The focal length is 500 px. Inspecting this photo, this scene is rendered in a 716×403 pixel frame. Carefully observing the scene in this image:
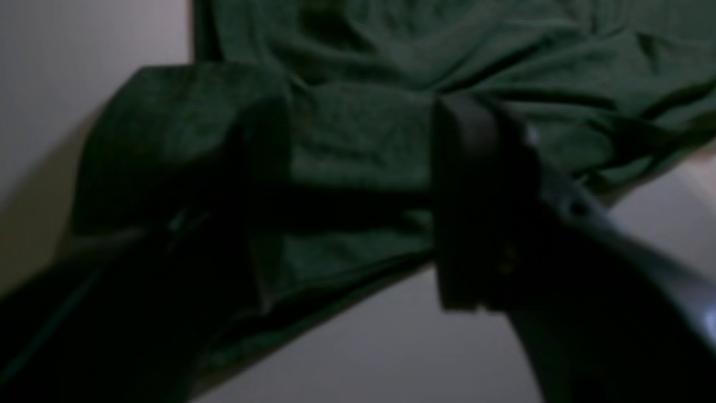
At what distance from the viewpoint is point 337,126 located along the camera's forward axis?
0.19m

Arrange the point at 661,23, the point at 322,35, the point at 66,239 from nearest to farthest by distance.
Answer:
the point at 66,239
the point at 322,35
the point at 661,23

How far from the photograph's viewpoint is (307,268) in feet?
0.61

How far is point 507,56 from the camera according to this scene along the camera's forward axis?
0.28 metres

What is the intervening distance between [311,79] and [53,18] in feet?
0.31

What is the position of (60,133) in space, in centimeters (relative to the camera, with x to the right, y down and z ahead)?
(-9.8, -2.2, 16.6)

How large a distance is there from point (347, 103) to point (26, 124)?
0.359 feet

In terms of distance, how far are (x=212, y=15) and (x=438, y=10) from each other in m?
0.12

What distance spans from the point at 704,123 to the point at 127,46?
0.34 meters

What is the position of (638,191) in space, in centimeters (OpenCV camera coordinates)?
(17.0, -0.6, 29.4)

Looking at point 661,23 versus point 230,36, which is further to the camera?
point 661,23

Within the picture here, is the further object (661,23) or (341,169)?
(661,23)

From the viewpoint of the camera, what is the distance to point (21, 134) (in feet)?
0.53

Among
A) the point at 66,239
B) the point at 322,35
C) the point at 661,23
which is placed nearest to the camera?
the point at 66,239

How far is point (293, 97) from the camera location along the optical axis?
19.2 centimetres

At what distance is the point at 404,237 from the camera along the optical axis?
208 millimetres

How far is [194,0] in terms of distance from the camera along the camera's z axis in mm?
202

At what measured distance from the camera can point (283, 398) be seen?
173mm

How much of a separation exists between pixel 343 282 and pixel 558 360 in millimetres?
116

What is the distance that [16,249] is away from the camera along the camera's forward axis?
0.15 m

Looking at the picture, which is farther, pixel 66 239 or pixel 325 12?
pixel 325 12

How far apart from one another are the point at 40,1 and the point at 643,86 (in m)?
0.32

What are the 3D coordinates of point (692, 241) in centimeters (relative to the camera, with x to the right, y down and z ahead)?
(20.9, 2.5, 30.2)
